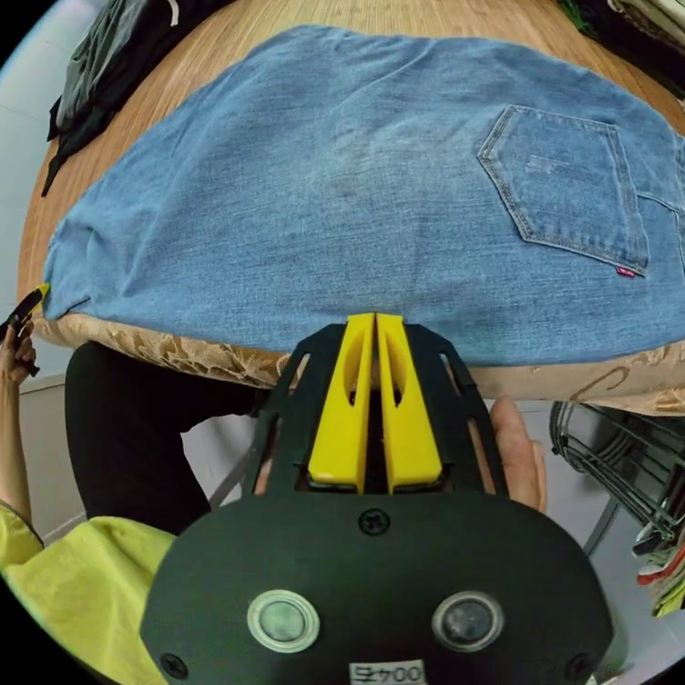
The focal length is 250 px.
estimated depth of the spot at x=543, y=300: 5 inches
farthest of the spot at x=573, y=289 and the spot at x=322, y=187: the spot at x=322, y=187
the spot at x=258, y=345 camera depth: 7 inches
point-to-point distance the spot at x=258, y=345–the spot at x=500, y=178: 8 inches
depth of the spot at x=500, y=178: 5 inches
the spot at x=546, y=311 distance from lens: 5 inches
